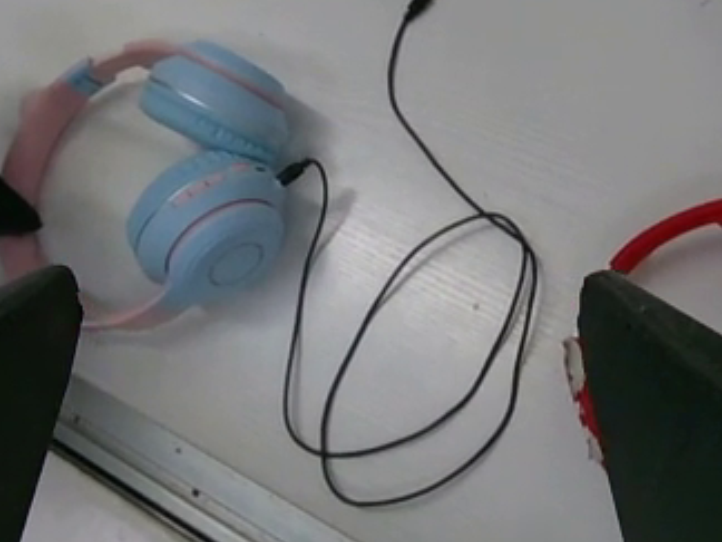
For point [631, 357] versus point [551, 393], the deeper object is point [551, 393].
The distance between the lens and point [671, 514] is 11 cm.
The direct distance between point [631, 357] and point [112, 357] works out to 46 cm.
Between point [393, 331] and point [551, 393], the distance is 9 cm.
